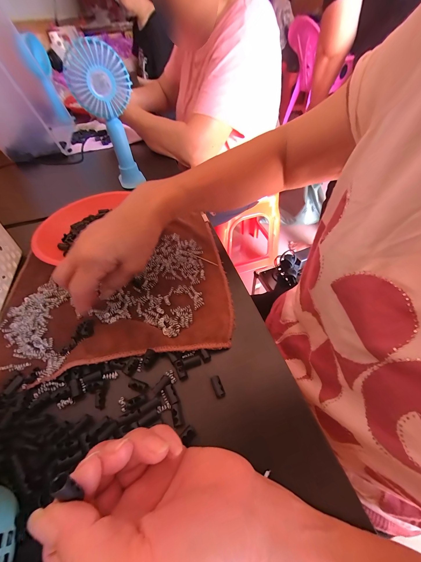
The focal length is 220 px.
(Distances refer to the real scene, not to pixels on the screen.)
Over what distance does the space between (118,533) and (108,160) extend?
0.84 meters

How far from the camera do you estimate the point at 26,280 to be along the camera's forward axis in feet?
1.09

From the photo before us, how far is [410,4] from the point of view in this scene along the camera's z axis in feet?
1.93

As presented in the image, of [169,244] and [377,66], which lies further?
[169,244]

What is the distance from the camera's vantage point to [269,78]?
24.05 inches

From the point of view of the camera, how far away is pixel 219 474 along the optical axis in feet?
0.46

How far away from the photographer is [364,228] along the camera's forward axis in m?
0.19

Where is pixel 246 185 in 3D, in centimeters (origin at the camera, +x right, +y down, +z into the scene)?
(4.9, -13.0, 30.3)

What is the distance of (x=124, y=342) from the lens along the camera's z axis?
0.25 meters

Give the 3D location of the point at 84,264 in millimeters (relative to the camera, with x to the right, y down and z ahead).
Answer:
(-120, -16, 213)

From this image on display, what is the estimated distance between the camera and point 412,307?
16.1 cm

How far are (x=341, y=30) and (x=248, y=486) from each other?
1181 mm

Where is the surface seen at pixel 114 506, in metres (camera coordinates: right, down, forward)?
(-0.057, 0.133, 0.132)

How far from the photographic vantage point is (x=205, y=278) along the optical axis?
310mm

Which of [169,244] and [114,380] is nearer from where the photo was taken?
[114,380]

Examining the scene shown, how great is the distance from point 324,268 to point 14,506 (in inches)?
12.78

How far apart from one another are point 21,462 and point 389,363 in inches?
12.16

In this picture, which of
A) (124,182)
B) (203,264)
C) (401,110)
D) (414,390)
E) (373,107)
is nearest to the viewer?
(414,390)

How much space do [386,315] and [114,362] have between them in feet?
0.84

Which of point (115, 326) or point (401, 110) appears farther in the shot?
point (115, 326)

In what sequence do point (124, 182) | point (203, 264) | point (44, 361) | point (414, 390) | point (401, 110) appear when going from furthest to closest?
point (124, 182) > point (203, 264) > point (44, 361) > point (401, 110) > point (414, 390)

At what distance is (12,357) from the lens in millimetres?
252

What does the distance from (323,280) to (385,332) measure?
0.248ft
